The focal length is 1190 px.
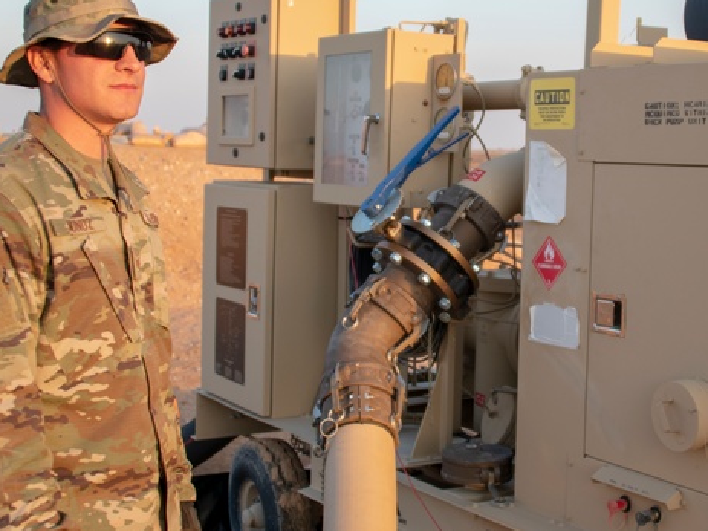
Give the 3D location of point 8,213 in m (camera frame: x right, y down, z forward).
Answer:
(-0.79, -0.12, 2.83)

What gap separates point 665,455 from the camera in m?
3.70

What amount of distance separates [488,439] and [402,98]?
4.96ft

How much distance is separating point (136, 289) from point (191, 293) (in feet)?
40.1

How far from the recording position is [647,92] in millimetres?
3737

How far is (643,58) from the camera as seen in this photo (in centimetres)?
396

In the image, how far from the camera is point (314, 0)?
6028 millimetres

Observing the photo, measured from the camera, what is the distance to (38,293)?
2.88m

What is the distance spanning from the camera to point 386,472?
4015mm

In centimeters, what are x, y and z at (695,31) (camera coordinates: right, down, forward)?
(139, -96, 471)

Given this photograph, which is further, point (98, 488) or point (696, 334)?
point (696, 334)

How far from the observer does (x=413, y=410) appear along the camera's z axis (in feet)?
19.1

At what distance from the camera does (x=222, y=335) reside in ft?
21.0

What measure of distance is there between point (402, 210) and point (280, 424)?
1.40 m

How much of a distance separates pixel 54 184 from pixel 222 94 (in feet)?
12.1

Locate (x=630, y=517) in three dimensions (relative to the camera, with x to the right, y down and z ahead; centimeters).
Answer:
(90, 82, 382)

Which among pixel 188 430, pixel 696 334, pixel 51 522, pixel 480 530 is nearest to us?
pixel 51 522

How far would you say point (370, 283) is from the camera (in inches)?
181

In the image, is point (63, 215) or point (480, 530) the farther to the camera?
point (480, 530)

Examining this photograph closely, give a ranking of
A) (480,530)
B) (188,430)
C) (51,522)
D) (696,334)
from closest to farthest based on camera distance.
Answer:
(51,522) < (696,334) < (480,530) < (188,430)

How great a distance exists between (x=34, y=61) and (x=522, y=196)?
2150mm

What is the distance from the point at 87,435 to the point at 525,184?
6.53 ft
